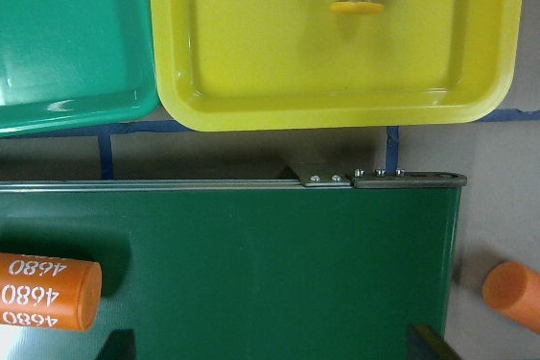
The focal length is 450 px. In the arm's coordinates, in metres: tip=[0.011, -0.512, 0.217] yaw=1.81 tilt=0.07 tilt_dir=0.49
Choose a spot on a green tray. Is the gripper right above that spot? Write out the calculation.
Green tray: pixel (39, 33)
Spot straight below the gripper: (249, 222)
Offset right in the image ≈ -0.155 m
Offset up in the image ≈ 0.138 m
Image right, in the arm's axes = (cos(yaw), sin(yaw)) = (cos(1.81), sin(1.81)) = (-0.237, 0.972)
Image up, in the arm's axes = (-sin(yaw), cos(yaw)) = (-0.972, -0.237)
Move = offset right * image right + offset up * image up = -0.155 * (-0.237, 0.972) + 0.138 * (-0.972, -0.237) = (-0.097, -0.183) m
Target = tip + move = (0.011, -0.512) + (-0.097, -0.183) = (-0.086, -0.695) m
Distance to move = sqrt((-0.097)^2 + (-0.183)^2) = 0.207 m
Lined up (within 0.02 m)? 0.207 >= 0.02, so no
